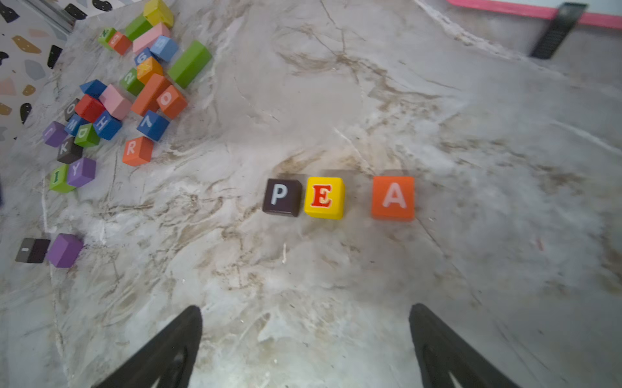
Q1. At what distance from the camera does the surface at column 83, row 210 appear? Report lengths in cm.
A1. 30 cm.

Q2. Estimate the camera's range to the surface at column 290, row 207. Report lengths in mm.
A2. 185 mm.

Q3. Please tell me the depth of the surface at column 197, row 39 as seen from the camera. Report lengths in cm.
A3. 33 cm.

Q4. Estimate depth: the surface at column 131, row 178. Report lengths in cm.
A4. 28 cm.

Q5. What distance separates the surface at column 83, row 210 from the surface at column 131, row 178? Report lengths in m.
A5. 0.09 m.

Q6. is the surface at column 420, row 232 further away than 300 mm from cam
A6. Nope.

